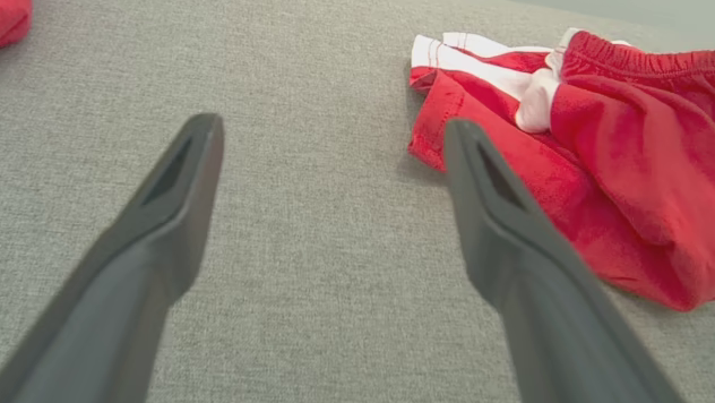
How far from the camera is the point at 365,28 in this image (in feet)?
1.310

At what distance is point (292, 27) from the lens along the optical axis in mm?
376

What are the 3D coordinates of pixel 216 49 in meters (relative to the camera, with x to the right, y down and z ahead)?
(-0.089, -0.096, 0.338)

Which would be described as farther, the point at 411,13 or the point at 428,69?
the point at 411,13

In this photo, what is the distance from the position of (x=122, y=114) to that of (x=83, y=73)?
0.139 feet

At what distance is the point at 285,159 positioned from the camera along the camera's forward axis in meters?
0.292

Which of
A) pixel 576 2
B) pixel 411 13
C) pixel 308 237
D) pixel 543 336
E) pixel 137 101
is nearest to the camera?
pixel 543 336

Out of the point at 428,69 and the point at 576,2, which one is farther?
the point at 576,2

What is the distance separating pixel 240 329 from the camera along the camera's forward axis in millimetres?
234

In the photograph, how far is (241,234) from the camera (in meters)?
0.259

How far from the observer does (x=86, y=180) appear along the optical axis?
25.4 centimetres

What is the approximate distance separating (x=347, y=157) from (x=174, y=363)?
13.7 cm

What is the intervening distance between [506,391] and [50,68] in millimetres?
282

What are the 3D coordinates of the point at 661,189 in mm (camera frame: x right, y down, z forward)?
(143, -6, 273)

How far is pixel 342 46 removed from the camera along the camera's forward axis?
375mm

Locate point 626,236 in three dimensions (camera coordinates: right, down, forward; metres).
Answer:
(0.132, 0.016, 0.287)

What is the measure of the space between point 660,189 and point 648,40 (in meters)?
0.328

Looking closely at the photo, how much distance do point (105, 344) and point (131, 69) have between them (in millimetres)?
277

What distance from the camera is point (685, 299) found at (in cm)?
27.6

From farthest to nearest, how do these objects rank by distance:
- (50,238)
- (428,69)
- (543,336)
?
(428,69)
(50,238)
(543,336)

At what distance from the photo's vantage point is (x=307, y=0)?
41.1 centimetres

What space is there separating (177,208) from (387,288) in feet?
0.628

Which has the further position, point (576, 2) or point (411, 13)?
point (576, 2)
